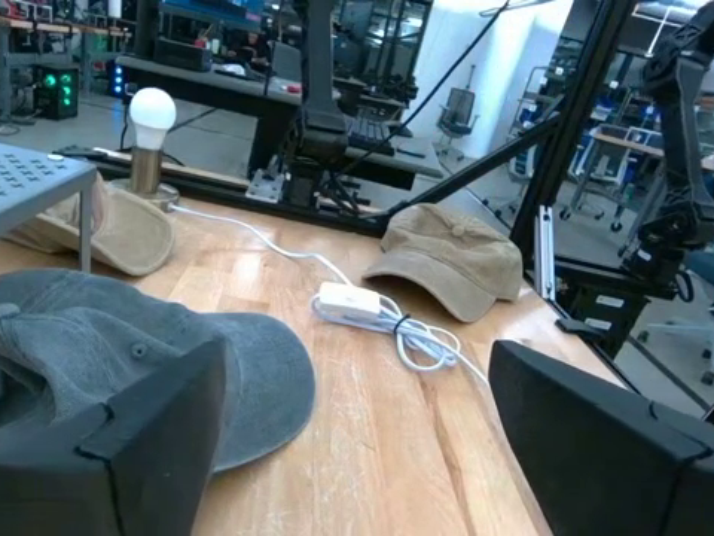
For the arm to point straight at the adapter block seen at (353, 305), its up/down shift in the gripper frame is 13.2 centimetres down.
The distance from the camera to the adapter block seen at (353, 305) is 46.3 centimetres.
